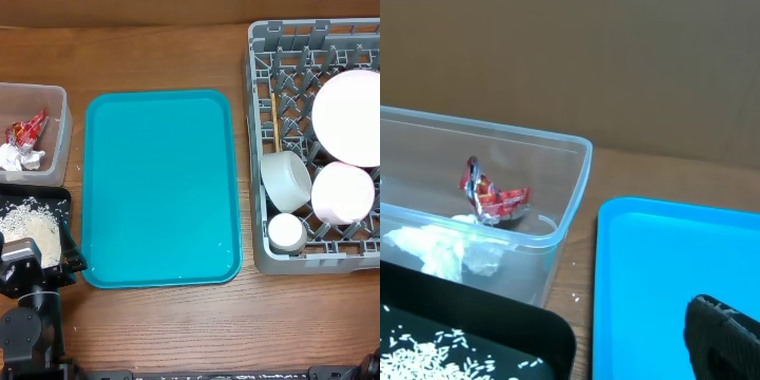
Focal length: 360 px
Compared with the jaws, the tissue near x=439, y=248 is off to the left.
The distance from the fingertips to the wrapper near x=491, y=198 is 24.1 cm.
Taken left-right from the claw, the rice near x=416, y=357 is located 7.3 cm to the left.
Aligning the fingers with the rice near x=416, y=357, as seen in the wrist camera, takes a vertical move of 15.8 cm down.
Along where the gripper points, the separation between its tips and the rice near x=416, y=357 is 10.7 cm.
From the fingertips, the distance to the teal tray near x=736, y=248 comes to 37.9 cm.
